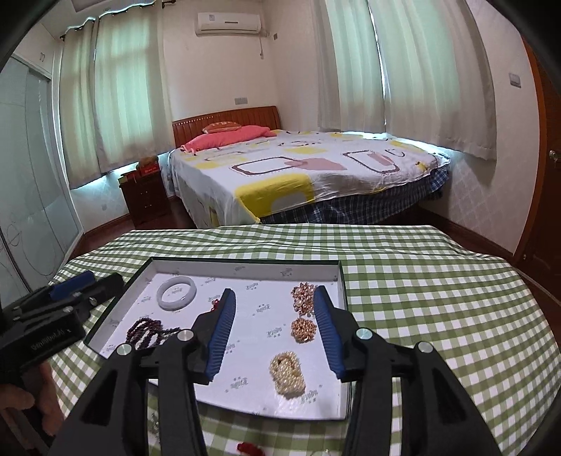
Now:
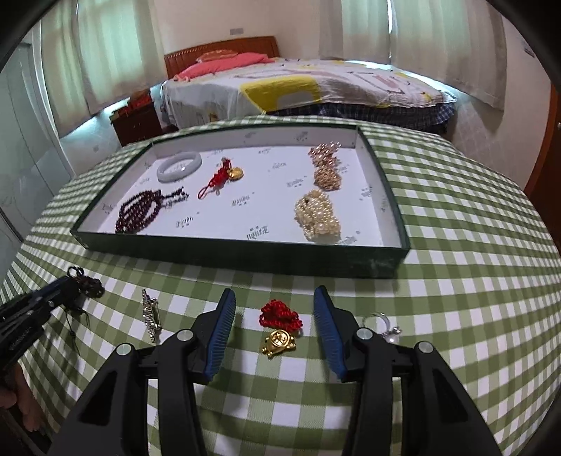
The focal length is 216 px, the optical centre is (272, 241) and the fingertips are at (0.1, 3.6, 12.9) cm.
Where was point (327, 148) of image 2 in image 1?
[307, 292]
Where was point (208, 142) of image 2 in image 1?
[202, 269]
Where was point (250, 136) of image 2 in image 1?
[240, 270]
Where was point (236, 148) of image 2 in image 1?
[227, 279]
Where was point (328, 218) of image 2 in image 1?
[292, 384]
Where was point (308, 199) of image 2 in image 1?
[280, 360]
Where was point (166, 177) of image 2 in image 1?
[165, 305]
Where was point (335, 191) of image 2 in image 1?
[308, 342]
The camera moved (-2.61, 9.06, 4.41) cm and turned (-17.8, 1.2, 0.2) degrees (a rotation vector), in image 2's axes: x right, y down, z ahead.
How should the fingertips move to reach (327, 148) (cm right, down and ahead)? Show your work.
Match in image 1: (307, 292)
Lens distortion: too large to triangulate
Depth by eye ≈ 23.6 cm
Right of the camera ≈ 6.5 cm
Down from the camera ≈ -11.2 cm
Offset = (right, down, depth) − fingertips = (6.5, -11.2, 23.6) − (0.1, 3.6, 12.9) = (6.4, -14.8, 10.7) cm
Would the fingertips close on that exact spot? no
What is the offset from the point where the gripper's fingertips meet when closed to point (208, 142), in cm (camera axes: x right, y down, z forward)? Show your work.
Match in image 1: (202, 269)
Lens distortion: too large to triangulate
Depth by eye ≈ 29.0 cm
Right of the camera ≈ -9.7 cm
Down from the camera ≈ -14.8 cm
Offset = (right, down, depth) − fingertips = (-9.7, -14.8, 29.0) − (0.1, 3.6, 12.9) = (-9.8, -18.4, 16.1) cm
Would the fingertips close on that exact spot? no
